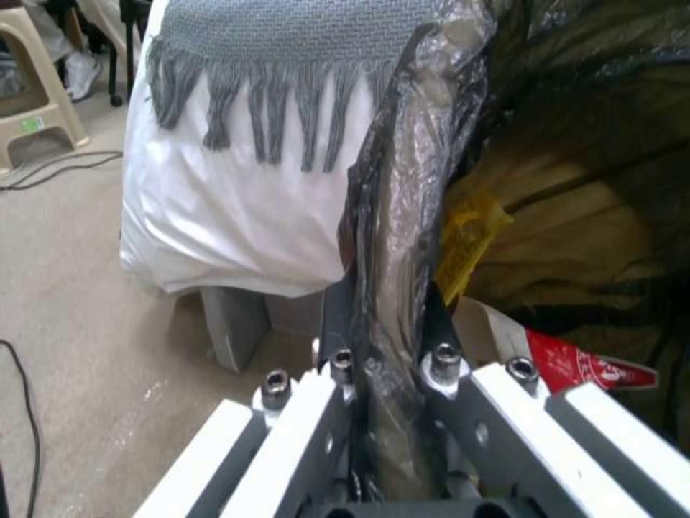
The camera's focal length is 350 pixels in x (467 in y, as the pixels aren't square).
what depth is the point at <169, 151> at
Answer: about 50.0 centimetres
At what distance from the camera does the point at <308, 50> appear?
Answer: about 39.6 centimetres
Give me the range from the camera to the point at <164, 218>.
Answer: about 53.4 centimetres
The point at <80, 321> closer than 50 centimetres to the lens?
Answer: no
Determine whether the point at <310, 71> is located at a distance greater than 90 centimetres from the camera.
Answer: no
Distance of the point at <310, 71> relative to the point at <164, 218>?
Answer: about 29.5 centimetres
